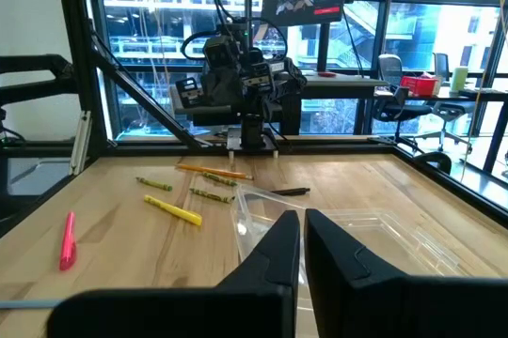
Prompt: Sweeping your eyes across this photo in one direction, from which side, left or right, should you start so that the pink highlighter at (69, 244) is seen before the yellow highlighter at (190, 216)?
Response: left

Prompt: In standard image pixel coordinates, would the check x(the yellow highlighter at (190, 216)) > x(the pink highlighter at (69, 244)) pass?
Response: yes

